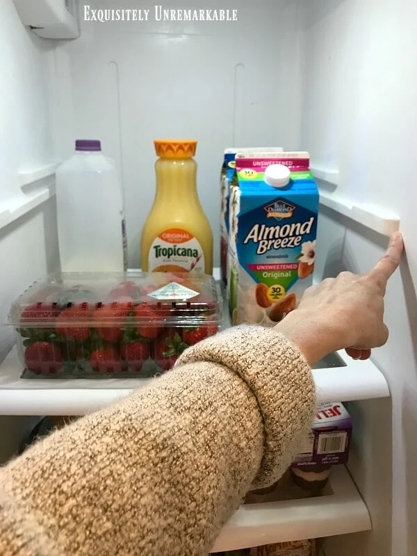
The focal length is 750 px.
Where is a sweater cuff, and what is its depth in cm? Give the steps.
Position in the image: (267, 387)
Edges: (238, 327), (297, 452)
Apparent span = sqrt((297 - 238)**2 + (452 - 327)**2) = 138 px
Physical span ~ 12.2 cm
Distance = focal length * physical span / apparent span = 750 * 12.2 / 138 = 66.3 cm
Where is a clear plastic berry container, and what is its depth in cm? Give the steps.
Position in the image: (112, 322)
Edges: (17, 335), (221, 310)
Apparent span = sqrt((221 - 17)**2 + (335 - 310)**2) = 206 px
Physical span ~ 23.3 cm
Distance = focal length * physical span / apparent span = 750 * 23.3 / 206 = 84.8 cm
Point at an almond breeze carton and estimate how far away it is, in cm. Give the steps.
Position in the image: (271, 237)
Edges: (261, 323), (282, 153)
Apparent span = sqrt((282 - 261)**2 + (323 - 153)**2) = 171 px
Physical span ~ 20.0 cm
Distance = focal length * physical span / apparent span = 750 * 20.0 / 171 = 87.7 cm
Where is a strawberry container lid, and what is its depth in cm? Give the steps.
Position in the image: (118, 301)
Edges: (12, 305), (220, 299)
Apparent span = sqrt((220 - 12)**2 + (305 - 299)**2) = 208 px
Physical span ~ 24.3 cm
Distance = focal length * physical span / apparent span = 750 * 24.3 / 208 = 87.6 cm
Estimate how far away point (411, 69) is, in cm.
75.3
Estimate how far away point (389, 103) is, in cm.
80.4
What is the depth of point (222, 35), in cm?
110.3
